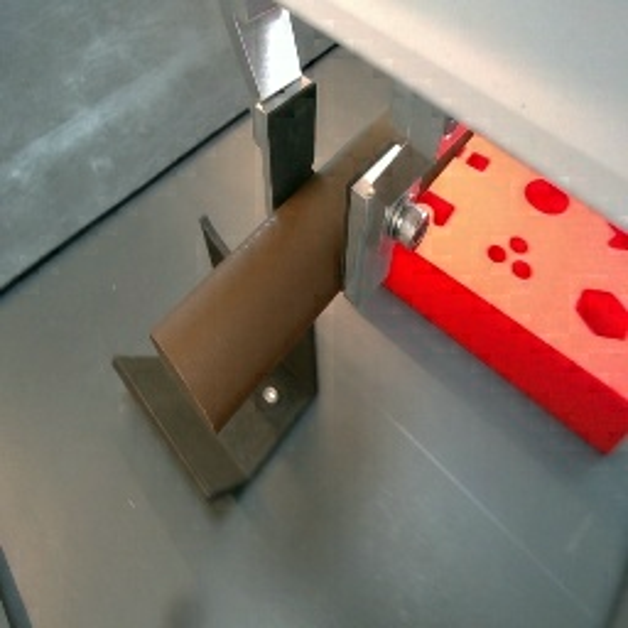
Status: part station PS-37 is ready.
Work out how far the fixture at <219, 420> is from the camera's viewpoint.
The distance between the lens and the fixture at <219, 420> is 0.122m.

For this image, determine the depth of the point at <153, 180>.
The camera is separated from the point at <153, 180> by 0.446m.

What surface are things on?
They are on a smooth grey surface.

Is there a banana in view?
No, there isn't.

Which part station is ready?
Part station PS-37 is ready.

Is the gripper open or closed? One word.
Open

